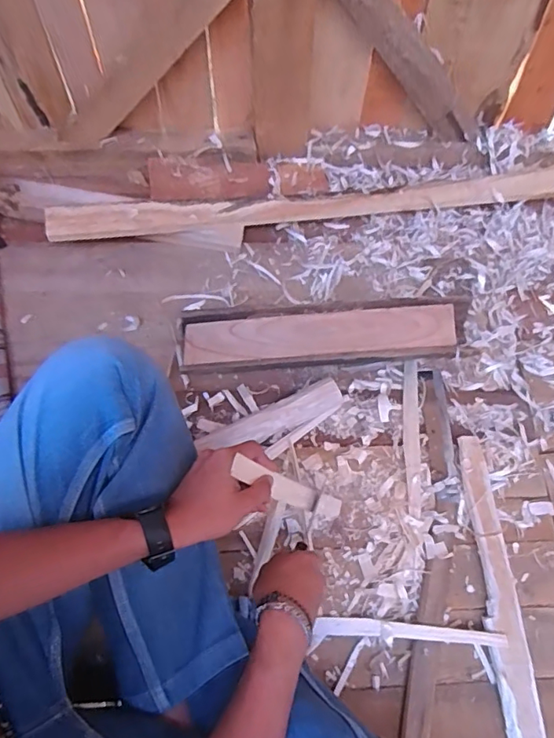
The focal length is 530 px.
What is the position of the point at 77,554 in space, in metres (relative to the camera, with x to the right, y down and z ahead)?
(-0.169, 0.159, 0.430)

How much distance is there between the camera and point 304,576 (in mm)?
512

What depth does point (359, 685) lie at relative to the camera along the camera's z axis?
1.957ft

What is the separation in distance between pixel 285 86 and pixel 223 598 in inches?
29.29

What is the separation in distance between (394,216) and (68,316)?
54.9 centimetres

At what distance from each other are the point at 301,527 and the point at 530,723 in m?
0.356

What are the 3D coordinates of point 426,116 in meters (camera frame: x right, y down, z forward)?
(0.246, -0.403, 0.957)

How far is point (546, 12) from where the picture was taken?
2.846ft

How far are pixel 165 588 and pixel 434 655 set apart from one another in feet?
1.178

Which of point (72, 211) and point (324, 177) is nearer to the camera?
point (72, 211)

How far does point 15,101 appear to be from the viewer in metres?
0.916

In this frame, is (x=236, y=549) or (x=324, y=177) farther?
(x=324, y=177)

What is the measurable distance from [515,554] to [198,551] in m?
0.441

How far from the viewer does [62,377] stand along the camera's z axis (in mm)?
506

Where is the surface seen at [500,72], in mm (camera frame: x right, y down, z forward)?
(357, -460, 940)

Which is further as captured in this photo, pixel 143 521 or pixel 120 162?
pixel 120 162

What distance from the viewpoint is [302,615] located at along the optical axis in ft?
1.529

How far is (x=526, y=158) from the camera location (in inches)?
39.44

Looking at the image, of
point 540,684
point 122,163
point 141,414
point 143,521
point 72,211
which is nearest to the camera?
point 143,521

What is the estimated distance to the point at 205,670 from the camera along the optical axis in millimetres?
499

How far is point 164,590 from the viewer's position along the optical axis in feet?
1.659

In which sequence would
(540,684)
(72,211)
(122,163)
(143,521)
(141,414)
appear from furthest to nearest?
(122,163) > (72,211) > (540,684) > (141,414) > (143,521)

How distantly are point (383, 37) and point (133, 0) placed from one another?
13.66 inches
